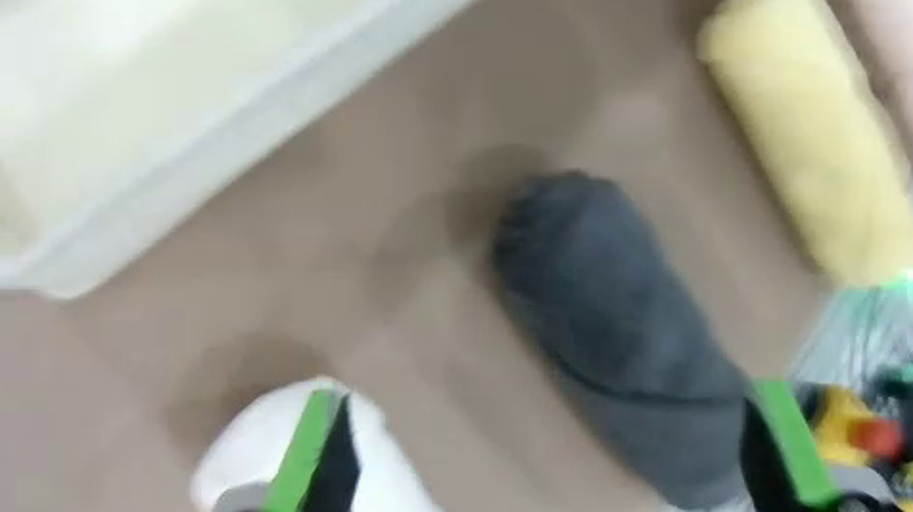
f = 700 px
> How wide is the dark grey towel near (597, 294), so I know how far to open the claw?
76 mm
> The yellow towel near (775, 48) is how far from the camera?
390 mm
